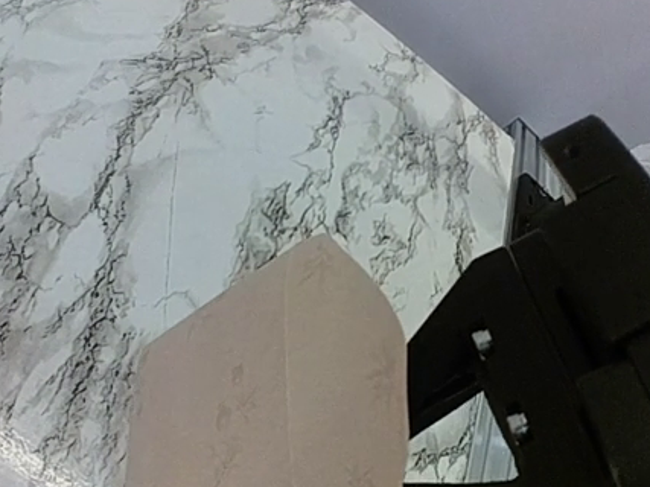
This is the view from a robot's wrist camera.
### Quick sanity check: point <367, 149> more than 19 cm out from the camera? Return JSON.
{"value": true}

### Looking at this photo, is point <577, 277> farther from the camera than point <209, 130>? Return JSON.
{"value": false}

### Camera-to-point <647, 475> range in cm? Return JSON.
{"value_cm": 5.9}

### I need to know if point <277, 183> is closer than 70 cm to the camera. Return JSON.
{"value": true}

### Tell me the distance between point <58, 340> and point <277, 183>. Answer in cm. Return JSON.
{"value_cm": 19.1}

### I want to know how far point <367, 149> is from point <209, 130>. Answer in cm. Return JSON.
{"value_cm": 14.6}

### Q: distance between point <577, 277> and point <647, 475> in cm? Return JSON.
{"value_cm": 3.3}

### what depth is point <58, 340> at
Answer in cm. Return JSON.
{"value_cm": 24.4}

